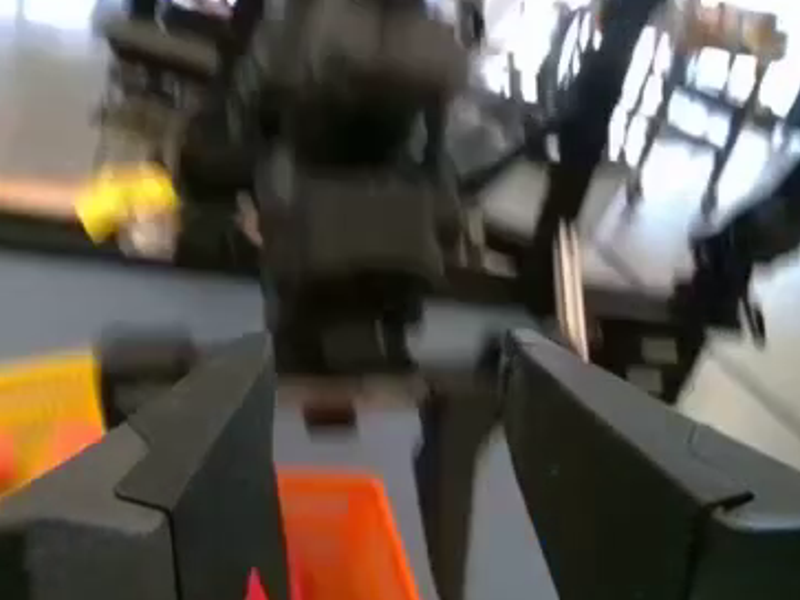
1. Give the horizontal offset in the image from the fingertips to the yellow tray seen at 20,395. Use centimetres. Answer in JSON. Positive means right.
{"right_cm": -19.5}
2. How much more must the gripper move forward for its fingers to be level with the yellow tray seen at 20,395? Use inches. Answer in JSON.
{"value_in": 11.2}
